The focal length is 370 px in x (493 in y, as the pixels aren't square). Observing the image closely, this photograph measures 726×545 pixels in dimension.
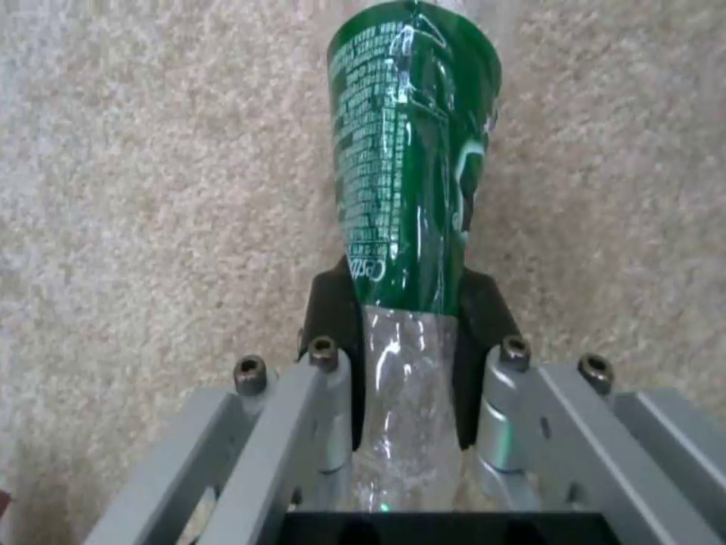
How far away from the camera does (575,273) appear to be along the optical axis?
14.0cm

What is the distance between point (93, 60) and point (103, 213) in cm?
7.0

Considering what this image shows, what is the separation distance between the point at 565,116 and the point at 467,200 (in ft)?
0.245

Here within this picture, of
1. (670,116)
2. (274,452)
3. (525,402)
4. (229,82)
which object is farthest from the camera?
(229,82)

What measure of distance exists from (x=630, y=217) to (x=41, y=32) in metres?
0.316

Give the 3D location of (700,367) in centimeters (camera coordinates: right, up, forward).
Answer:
(11.8, -2.5, 12.7)

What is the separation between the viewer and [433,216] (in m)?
0.098

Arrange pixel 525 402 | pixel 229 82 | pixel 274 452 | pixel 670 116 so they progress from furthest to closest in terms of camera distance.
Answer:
pixel 229 82
pixel 670 116
pixel 525 402
pixel 274 452

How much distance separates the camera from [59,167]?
0.662 feet

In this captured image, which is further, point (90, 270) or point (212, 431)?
point (90, 270)

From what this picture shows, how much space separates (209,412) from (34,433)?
179 millimetres

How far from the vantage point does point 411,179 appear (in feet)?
0.317

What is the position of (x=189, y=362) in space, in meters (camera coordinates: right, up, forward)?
(-0.081, -0.031, 0.170)

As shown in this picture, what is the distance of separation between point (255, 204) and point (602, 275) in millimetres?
147

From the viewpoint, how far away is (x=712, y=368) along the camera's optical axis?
12.7cm

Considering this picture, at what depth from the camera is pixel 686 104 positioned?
0.138 m

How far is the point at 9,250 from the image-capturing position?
202 millimetres

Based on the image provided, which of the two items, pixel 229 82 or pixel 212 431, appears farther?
pixel 229 82

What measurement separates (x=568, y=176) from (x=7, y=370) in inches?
11.02

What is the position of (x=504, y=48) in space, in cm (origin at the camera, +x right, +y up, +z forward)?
(6.1, 7.2, 15.6)

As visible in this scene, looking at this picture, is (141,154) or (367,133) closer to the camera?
(367,133)

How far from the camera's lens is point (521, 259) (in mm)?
145

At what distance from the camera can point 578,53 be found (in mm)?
149
